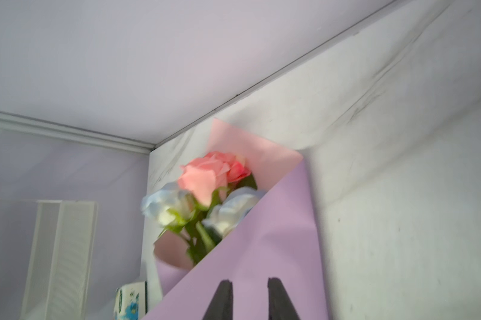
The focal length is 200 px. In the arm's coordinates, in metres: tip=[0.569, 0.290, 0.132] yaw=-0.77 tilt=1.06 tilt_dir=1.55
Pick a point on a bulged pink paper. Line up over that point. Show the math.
Bulged pink paper: at (284, 212)
Spot straight below the gripper: (347, 262)
Offset right in the picture ≈ -0.037 m
Offset up in the picture ≈ 0.038 m
Picture right, in the arm's axes = (cos(yaw), sin(yaw)) = (cos(-0.77), sin(-0.77)) = (0.718, -0.696)
Picture up, in the arm's axes = (-sin(yaw), cos(yaw)) = (0.696, 0.718)
Move = offset right × picture right + offset up × picture up = -0.037 × (0.718, -0.696) + 0.038 × (0.696, 0.718) = (0.000, 0.053) m
Goal = tip + move = (0.569, 0.290) + (0.000, 0.053) = (0.569, 0.343) m
Length of the move = √(0.000² + 0.053²) = 0.053 m
Lined up already (within 0.02 m)? 0.053 ≥ 0.02, so no
